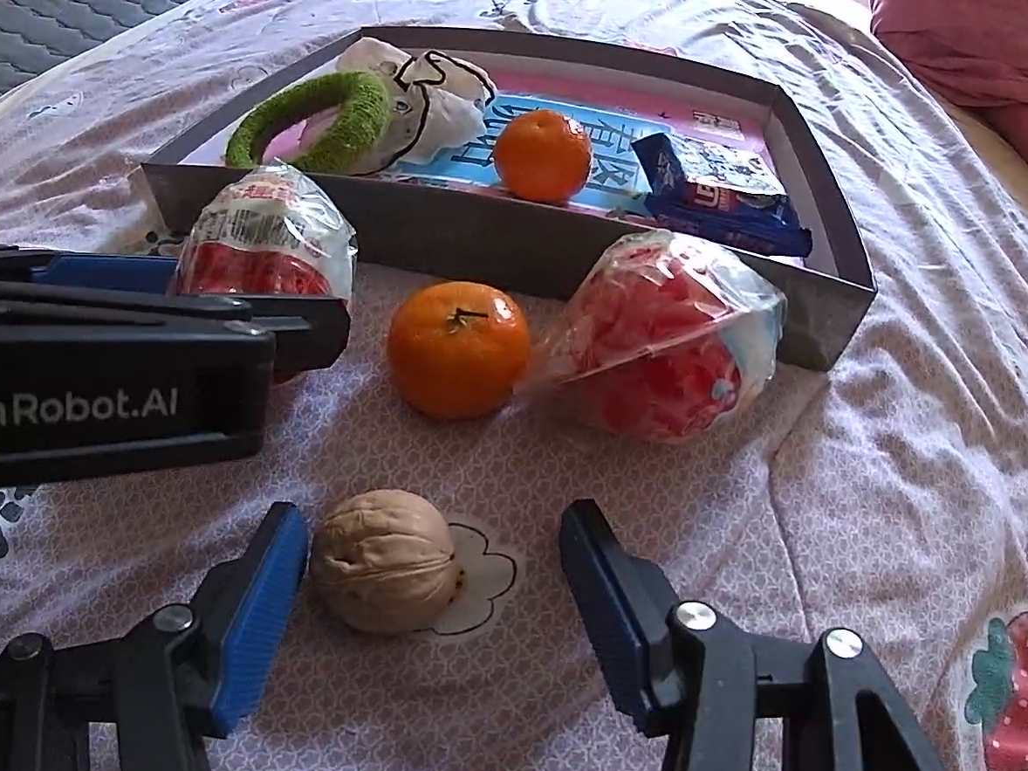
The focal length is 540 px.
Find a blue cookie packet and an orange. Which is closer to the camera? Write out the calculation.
Blue cookie packet: at (720, 194), depth: about 16.7 cm
Orange: at (458, 340), depth: about 13.2 cm
Compare the depths: 13.2 < 16.7
Closer to the camera: orange
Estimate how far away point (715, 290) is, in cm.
10.6
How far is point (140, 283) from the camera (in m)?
0.156
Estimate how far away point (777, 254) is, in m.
0.173
